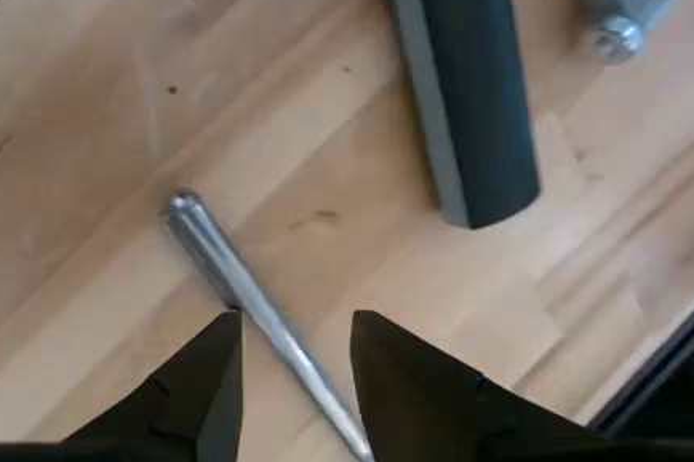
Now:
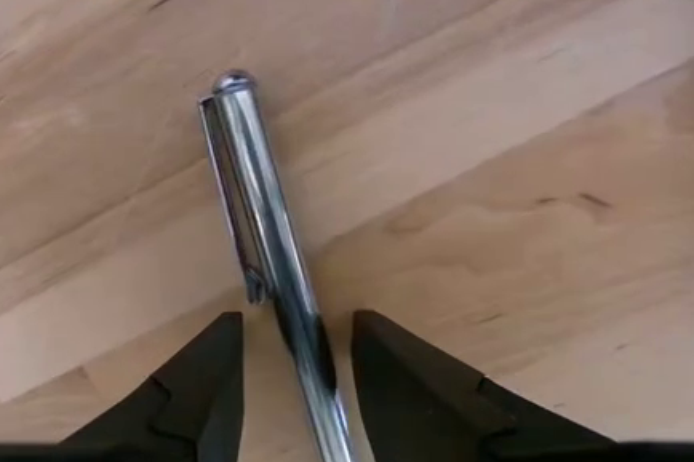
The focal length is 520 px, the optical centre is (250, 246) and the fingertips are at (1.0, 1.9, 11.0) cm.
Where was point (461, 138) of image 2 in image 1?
[233, 201]
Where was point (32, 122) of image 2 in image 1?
out of view
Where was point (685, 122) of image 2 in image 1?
[367, 148]
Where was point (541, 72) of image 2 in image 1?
[271, 143]
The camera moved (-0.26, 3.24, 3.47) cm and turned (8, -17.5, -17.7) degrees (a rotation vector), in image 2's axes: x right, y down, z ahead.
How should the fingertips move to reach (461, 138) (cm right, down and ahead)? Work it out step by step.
Match in image 1: (233, 201)
Lens distortion: small
Without the rotation = (233, 201) rotated by (-8, 17.5, 17.7) degrees = (397, 295)
Parallax in y = 295 - 138 = 157 px
Pixels from centre = 295 - 246 = 49 px
Depth = (focal length * move down - pixels from centre * move ahead) / parallax = (520 * 3.24 - 49 * 3.47) / 157 = (1684.8 - 170.03) / 157 = 1514.77 / 157 = 9.6 cm
Right of the camera = (x - centre x) * depth / focal length = (461 - 250) * 9.6 / 520 = 3.9 cm
Down from the camera = (y - centre y) * depth / focal length = (138 - 246) * 9.6 / 520 = -2.0 cm
Offset = (right, down, depth) - fingertips = (3.9, -2.0, 9.6) - (1.0, 1.9, 11.0) = (2.9, -3.9, -1.4) cm
Between the fingers? no
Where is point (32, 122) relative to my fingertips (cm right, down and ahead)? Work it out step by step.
Match in image 1: out of view, so can't triangulate
Depth by eye: about 9.8 cm
Right of the camera = (x - centre x) * depth / focal length = (32 - 250) * 9.8 / 520 = -4.1 cm
Down from the camera = (y - centre y) * depth / focal length = (122 - 246) * 9.8 / 520 = -2.3 cm
Offset = (right, down, depth) - fingertips = (-4.1, -2.3, 9.8) - (1.0, 1.9, 11.0) = (-5.1, -4.2, -1.2) cm
Between the fingers? no
